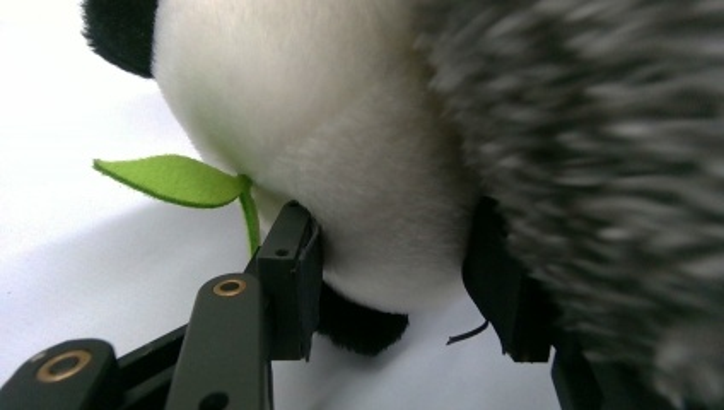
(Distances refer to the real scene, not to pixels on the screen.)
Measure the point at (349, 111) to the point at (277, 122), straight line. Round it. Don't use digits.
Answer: two centimetres
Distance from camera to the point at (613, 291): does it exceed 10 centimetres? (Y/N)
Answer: N
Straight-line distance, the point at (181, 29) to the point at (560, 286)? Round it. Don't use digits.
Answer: ten centimetres
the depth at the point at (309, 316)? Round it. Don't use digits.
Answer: eight centimetres
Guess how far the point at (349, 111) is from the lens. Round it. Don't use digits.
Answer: nine centimetres
